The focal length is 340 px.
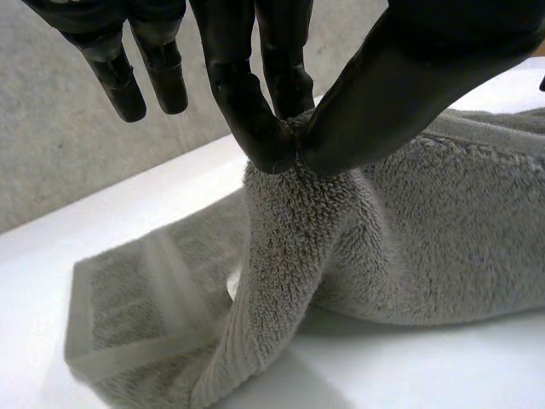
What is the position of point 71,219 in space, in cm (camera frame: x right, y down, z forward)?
(-33.2, 2.0, 54.5)

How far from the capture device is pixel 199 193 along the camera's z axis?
1.724ft

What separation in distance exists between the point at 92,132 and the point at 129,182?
11.0cm

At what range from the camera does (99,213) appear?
53.9 centimetres

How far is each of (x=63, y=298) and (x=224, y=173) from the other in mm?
307

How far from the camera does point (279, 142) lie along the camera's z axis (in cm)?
11.1

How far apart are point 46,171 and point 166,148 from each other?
0.706 ft

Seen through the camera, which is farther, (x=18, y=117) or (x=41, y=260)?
(x=18, y=117)

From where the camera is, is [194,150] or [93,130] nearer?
[93,130]

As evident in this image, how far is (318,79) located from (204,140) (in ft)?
1.134

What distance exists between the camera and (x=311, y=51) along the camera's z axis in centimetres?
82.3

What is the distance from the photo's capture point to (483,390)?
198 mm

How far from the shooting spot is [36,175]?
1.877ft

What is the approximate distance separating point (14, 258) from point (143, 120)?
0.322 meters

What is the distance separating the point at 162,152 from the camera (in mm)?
684

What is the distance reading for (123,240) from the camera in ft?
1.439

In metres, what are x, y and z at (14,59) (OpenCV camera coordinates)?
(-0.403, -0.231, 0.517)

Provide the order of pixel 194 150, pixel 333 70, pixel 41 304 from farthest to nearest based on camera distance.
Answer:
pixel 333 70 > pixel 194 150 > pixel 41 304

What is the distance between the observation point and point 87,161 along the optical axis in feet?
2.005

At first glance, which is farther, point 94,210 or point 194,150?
point 194,150

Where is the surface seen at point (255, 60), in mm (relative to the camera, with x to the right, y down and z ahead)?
(-39, -327, 743)

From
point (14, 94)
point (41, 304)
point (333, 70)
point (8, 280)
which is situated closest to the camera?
point (41, 304)

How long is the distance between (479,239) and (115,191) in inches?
23.15
